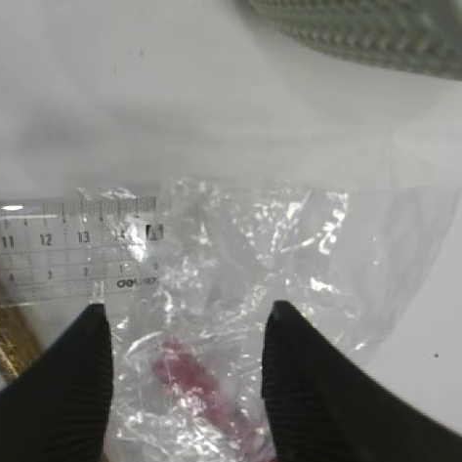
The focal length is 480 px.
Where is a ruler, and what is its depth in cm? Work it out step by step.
Position in the image: (50, 249)
Edges: (15, 203), (22, 304)
Size in the image = sqrt((22 - 15)^2 + (304 - 203)^2) = 101 px
Physical size: about 2.9 cm
Depth = focal length * physical size / size in the image = 480 * 2.9 / 101 = 13.8 cm
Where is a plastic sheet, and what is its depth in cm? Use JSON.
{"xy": [350, 256], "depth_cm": 19.1}
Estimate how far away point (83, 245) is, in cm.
13.3
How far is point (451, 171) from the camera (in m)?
0.194
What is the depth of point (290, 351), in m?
0.094
